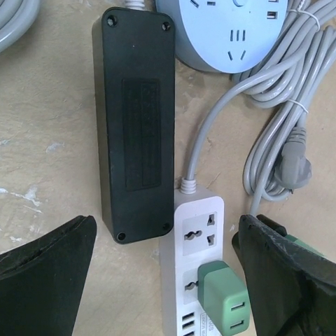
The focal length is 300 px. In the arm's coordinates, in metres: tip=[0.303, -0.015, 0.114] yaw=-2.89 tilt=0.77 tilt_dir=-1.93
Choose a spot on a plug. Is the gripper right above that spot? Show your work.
Plug: at (225, 301)
Going straight down, the gripper lands at: (120, 187)
Error right in the image ~ 0.063 m
Error up in the image ~ -0.087 m
Image right, in the arm's axes = (cos(yaw), sin(yaw)) = (cos(-2.89), sin(-2.89)) = (-0.969, -0.249)
Image up, in the arm's axes = (-sin(yaw), cos(yaw)) = (0.249, -0.969)
Move = error right * image right + error up * image up = 0.063 * (-0.969, -0.249) + (-0.087) * (0.249, -0.969) = (-0.083, 0.069) m
New position = tip + move = (0.303, -0.015) + (-0.083, 0.069) = (0.220, 0.054) m
Distance to move = sqrt((-0.083)**2 + 0.069**2) = 0.108 m
Lined up (within 0.02 m)? 0.108 >= 0.02, so no
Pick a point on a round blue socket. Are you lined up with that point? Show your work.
Round blue socket: at (227, 32)
Going straight down, the gripper lands at: (120, 187)
Error right in the image ~ 0.081 m
Error up in the image ~ 0.107 m
Image right, in the arm's axes = (cos(yaw), sin(yaw)) = (cos(-2.89), sin(-2.89)) = (-0.969, -0.249)
Image up, in the arm's axes = (-sin(yaw), cos(yaw)) = (0.249, -0.969)
Move = error right * image right + error up * image up = 0.081 * (-0.969, -0.249) + 0.107 * (0.249, -0.969) = (-0.052, -0.124) m
New position = tip + move = (0.303, -0.015) + (-0.052, -0.124) = (0.251, -0.139) m
Distance to move = sqrt((-0.052)**2 + (-0.124)**2) = 0.134 m
Lined up (within 0.02 m)? 0.134 >= 0.02, so no
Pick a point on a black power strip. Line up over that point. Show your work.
Black power strip: at (136, 119)
Going straight down, the gripper lands at: (120, 187)
Error right in the image ~ 0.012 m
Error up in the image ~ 0.046 m
Image right, in the arm's axes = (cos(yaw), sin(yaw)) = (cos(-2.89), sin(-2.89)) = (-0.969, -0.249)
Image up, in the arm's axes = (-sin(yaw), cos(yaw)) = (0.249, -0.969)
Move = error right * image right + error up * image up = 0.012 * (-0.969, -0.249) + 0.046 * (0.249, -0.969) = (0.000, -0.048) m
New position = tip + move = (0.303, -0.015) + (0.000, -0.048) = (0.303, -0.063) m
Distance to move = sqrt(0.000**2 + (-0.048)**2) = 0.048 m
Lined up to begin with (within 0.02 m)? 0.048 >= 0.02, so no
